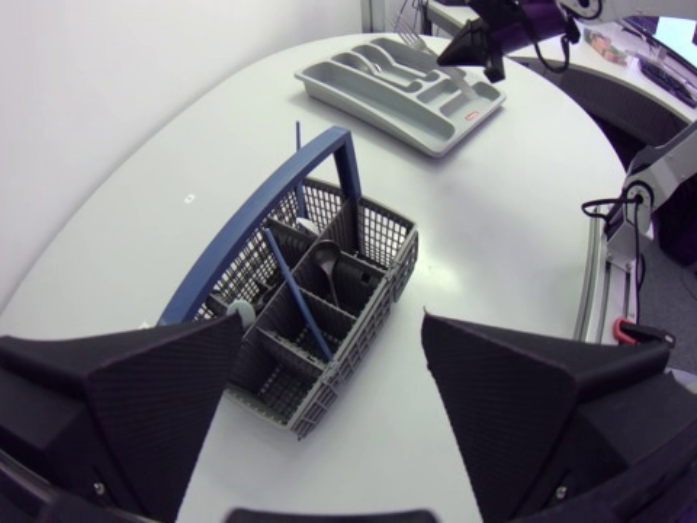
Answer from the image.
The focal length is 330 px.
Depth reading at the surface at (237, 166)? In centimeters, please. The camera is 53.6 centimeters from the surface at (237, 166).
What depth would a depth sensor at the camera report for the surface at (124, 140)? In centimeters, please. It's roughly 57.2 centimeters from the lens.
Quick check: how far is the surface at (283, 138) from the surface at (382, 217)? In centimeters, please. They're about 33.4 centimeters apart.
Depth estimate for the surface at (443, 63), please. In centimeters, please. It's about 38.3 centimeters away.
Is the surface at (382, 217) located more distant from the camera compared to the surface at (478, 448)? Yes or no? yes
